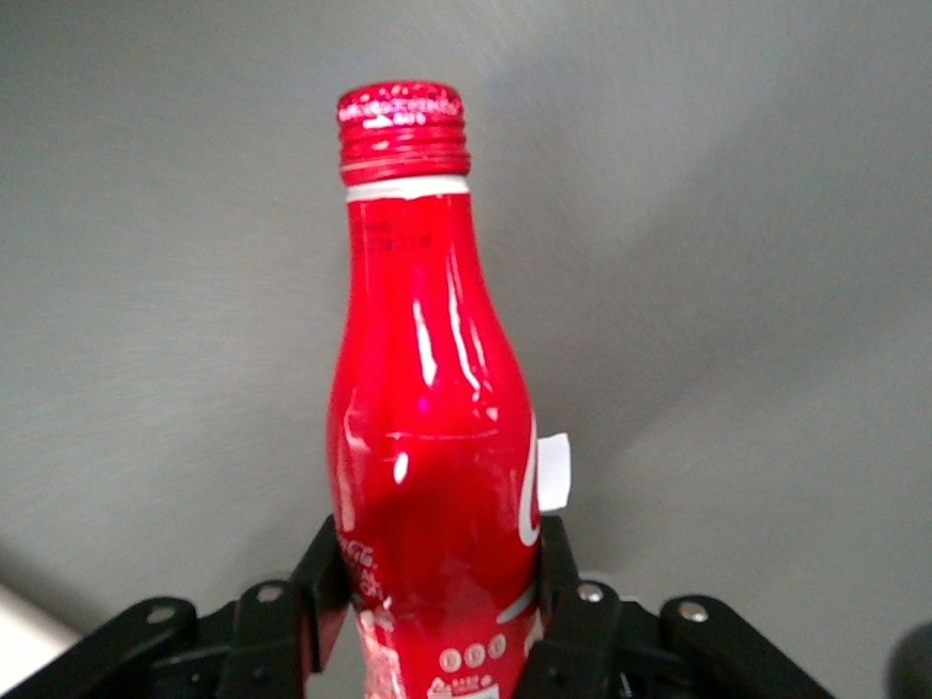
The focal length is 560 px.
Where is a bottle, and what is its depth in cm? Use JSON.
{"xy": [431, 436], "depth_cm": 10.8}
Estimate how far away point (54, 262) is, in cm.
18.5
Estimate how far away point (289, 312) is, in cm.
19.2
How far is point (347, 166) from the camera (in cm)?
10.9
